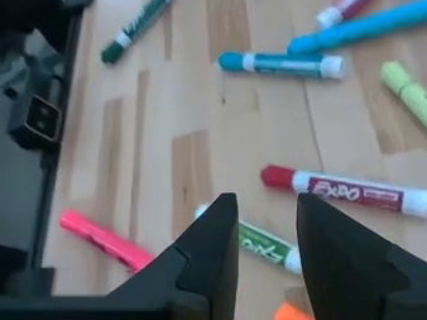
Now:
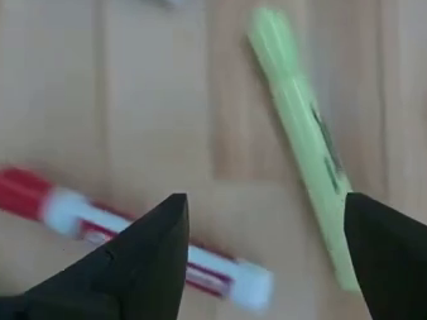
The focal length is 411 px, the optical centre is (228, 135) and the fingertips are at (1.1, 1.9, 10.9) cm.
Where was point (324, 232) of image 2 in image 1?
out of view
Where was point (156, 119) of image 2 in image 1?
[342, 131]
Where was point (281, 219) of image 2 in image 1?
out of view
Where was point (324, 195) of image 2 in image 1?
out of view
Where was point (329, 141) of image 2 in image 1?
out of view
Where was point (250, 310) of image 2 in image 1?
[419, 213]
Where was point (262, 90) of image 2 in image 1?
[398, 103]
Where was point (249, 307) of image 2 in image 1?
[418, 212]
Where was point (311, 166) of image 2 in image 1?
out of view
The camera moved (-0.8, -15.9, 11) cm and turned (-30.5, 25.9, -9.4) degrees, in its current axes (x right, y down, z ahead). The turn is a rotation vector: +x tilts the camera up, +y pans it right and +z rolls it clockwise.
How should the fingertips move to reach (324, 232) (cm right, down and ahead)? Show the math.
Same point in image 1: out of view, so can't triangulate
Estimated depth: about 17.3 cm
Right of the camera = (x - centre x) * depth / focal length = (324 - 228) * 17.3 / 411 = 4.0 cm
Down from the camera = (y - centre y) * depth / focal length = (232 - 135) * 17.3 / 411 = 4.1 cm
From the fingertips = (right, down, depth) - fingertips = (4.0, 4.1, 17.3) - (1.1, 1.9, 10.9) = (2.9, 2.2, 6.4) cm
If I closed now, would that point be between the fingertips? no
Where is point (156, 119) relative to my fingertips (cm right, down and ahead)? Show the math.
Same point in image 1: (342, 131)
Lens distortion: small
With the camera's turn undone = (342, 131) rotated by (30.5, -25.9, 9.4) degrees = (171, -106)
Parallax in y = -106 - 119 = -225 px
Pixels from centre = -106 - 135 = -241 px
Depth = (focal length * move down - pixels from centre * move ahead) / parallax = (411 * (-15.9) - (-241) * 11) / (-225) = (-6534.9 - (-2651)) / (-225) = -3883.9 / (-225) = 17.3 cm
Right of the camera = (x - centre x) * depth / focal length = (156 - 228) * 17.3 / 411 = -3.0 cm
Down from the camera = (y - centre y) * depth / focal length = (119 - 135) * 17.3 / 411 = -0.7 cm
From the fingertips = (right, down, depth) - fingertips = (-3.0, -0.7, 17.3) - (1.1, 1.9, 10.9) = (-4.1, -2.6, 6.4) cm
If I closed now, would that point be between the fingertips? no
